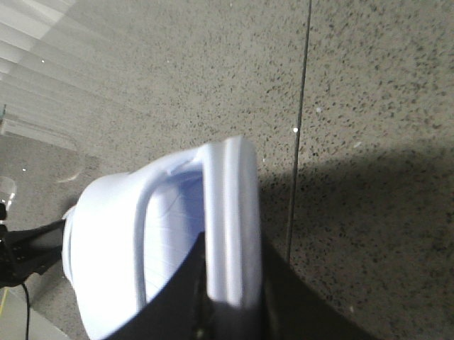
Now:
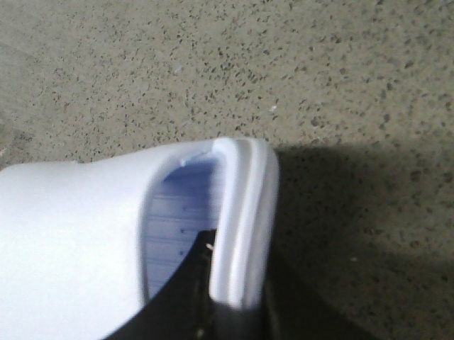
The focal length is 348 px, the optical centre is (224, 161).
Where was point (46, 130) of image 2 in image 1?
[105, 162]
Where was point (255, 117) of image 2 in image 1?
hidden
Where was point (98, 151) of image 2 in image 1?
hidden
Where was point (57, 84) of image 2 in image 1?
[112, 131]
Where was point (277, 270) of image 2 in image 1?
on the gripper
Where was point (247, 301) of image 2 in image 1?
moved
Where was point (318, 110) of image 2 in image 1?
hidden
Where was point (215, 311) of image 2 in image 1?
on the gripper
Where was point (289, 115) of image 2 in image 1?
hidden
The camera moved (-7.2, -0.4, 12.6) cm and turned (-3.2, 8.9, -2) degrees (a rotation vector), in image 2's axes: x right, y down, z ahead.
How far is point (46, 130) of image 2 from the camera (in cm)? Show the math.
Match in image 1: (105, 162)
Lens distortion: small
Corrected for the turn = (105, 162) rotated by (3.2, -8.9, 2) degrees = (41, 136)
Disparity in y = 136 - 130 = 6 px, too small to triangulate
Estimated depth ≈ 30.7 cm
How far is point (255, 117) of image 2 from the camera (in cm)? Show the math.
Match in image 1: hidden, so can't triangulate
Estimated depth ≈ 17.6 cm
